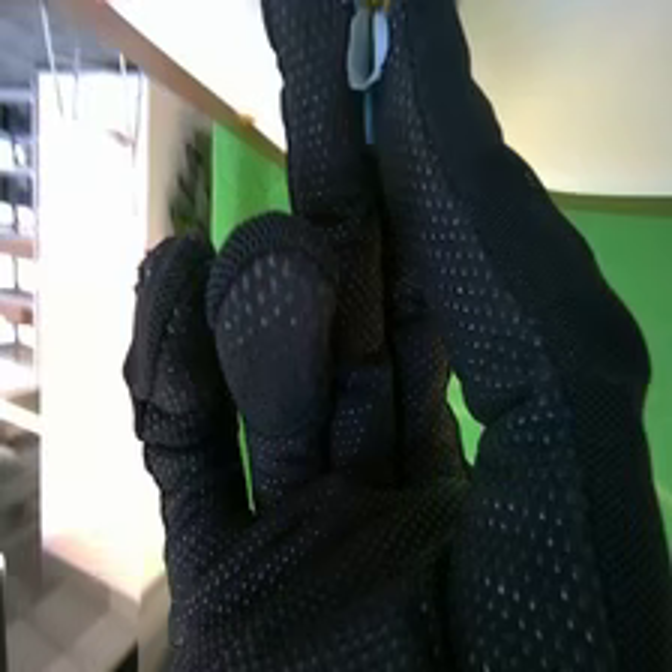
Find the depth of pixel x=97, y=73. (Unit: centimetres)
246.8
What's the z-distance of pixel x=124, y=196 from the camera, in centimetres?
244.9
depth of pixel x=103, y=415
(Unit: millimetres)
2518
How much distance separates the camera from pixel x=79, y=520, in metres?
2.588
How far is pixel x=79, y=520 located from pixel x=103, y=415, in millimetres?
527
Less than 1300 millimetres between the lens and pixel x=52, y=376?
No
